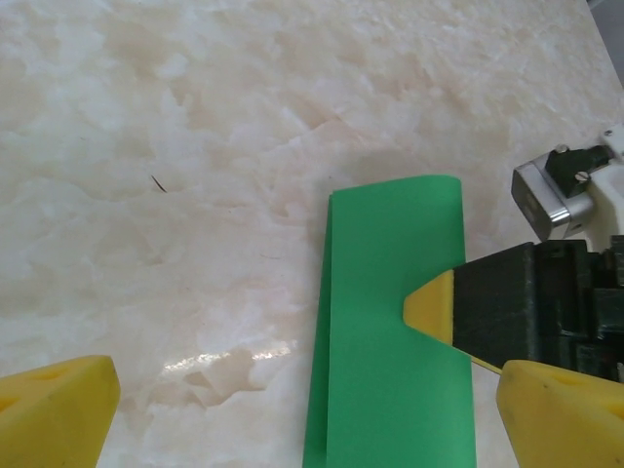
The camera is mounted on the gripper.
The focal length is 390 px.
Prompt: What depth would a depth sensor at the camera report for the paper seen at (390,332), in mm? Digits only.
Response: 220

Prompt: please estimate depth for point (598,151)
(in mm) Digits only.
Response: 179

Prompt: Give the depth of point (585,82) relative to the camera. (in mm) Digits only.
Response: 484

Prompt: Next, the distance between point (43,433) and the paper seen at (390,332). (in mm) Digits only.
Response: 179

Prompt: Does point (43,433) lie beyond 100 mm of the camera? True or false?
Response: false

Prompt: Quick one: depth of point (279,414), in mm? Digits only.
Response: 222

